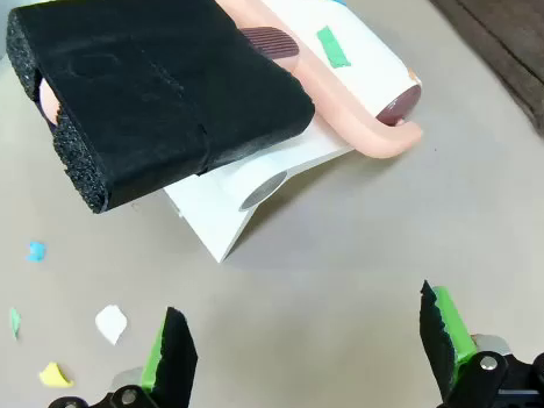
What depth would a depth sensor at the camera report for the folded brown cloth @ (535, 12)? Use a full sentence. Along the camera's viewing axis, the folded brown cloth @ (535, 12) is 8.5 in out.
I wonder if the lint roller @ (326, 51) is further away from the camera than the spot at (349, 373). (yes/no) no
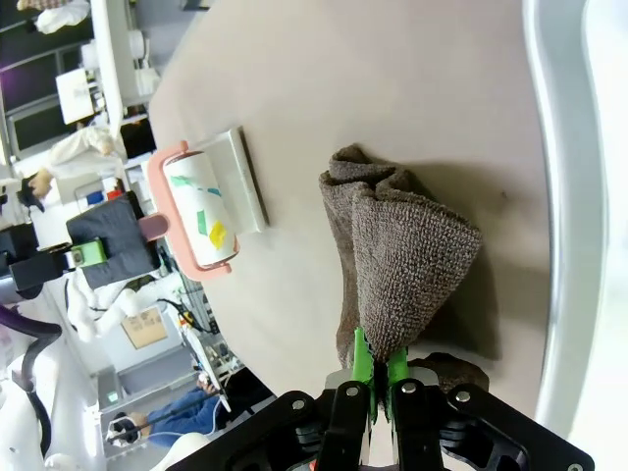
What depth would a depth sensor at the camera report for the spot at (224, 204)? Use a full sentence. Along the camera's viewing axis, the spot at (224, 204) is 12.9 in out.
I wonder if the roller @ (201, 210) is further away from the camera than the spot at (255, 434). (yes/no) yes
